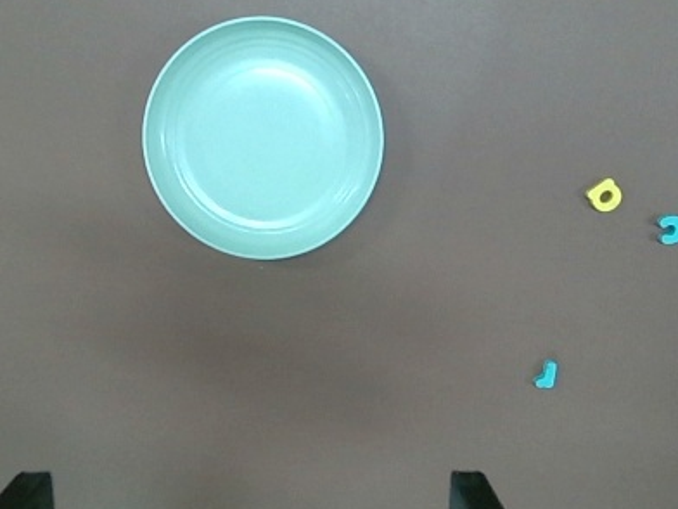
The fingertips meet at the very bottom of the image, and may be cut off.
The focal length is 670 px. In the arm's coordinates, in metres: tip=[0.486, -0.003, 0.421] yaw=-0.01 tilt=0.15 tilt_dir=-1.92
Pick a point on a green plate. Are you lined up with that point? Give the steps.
Green plate: pixel (262, 113)
Going straight down, the gripper lands at: (308, 191)
Error right in the picture: about -0.038 m
Error up in the picture: about 0.067 m
Picture right, in the arm's axes = (cos(yaw), sin(yaw)) = (cos(-0.01), sin(-0.01)) = (1.000, -0.010)
Picture up, in the arm's axes = (-sin(yaw), cos(yaw)) = (0.010, 1.000)
Move = error right * picture right + error up * picture up = -0.038 * (1.000, -0.010) + 0.067 * (0.010, 1.000) = (-0.037, 0.067) m
Target = tip + move = (0.486, -0.003) + (-0.037, 0.067) = (0.449, 0.064) m
Distance to move = sqrt((-0.037)^2 + 0.067^2) = 0.077 m
Lined up (within 0.02 m)? 0.077 >= 0.02, so no
